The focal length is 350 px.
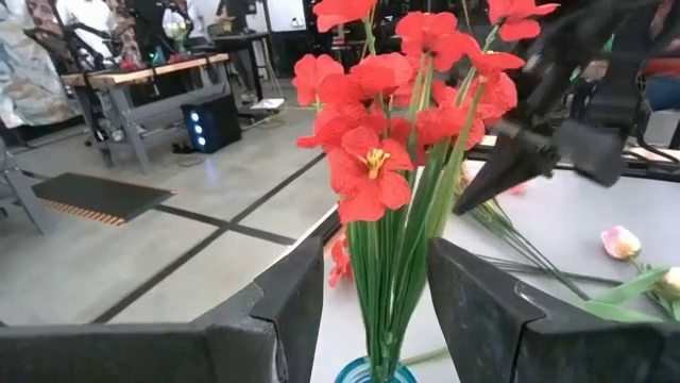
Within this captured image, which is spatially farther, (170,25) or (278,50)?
(278,50)

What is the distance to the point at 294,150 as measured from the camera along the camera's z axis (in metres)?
3.267

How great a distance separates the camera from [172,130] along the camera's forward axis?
3.296m

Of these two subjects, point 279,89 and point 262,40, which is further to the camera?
point 279,89

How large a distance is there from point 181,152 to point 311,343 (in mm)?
3805

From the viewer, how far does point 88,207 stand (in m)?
2.566

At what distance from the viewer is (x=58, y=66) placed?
3.028 m

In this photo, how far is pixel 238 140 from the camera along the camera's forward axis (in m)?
3.644

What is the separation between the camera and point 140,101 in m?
3.035

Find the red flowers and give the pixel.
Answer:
(393, 117)

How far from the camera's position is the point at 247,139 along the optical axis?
11.989 ft

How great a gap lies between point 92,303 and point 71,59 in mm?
2321

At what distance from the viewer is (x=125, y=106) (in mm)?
2805

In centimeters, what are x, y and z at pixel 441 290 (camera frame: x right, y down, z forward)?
(2.6, 2.6, 9.2)

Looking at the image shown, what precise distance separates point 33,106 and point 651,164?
505.0 centimetres

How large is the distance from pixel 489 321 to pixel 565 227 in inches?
20.16

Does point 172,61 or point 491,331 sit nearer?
point 491,331

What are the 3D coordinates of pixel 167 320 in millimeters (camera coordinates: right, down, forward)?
(-789, 564, 1533)
